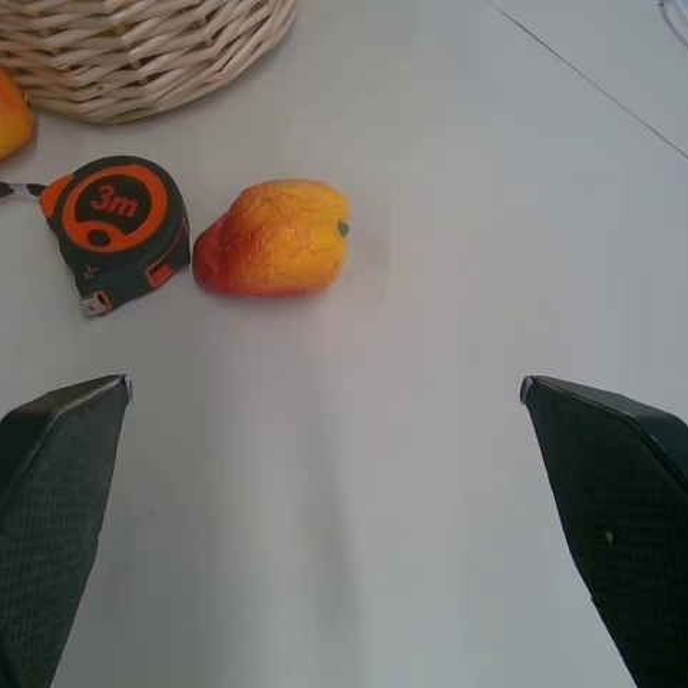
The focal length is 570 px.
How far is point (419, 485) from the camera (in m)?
0.221
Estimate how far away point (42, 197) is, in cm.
24.8
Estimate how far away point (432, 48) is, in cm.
31.3
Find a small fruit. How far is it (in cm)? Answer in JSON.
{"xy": [273, 235], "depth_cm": 22.2}
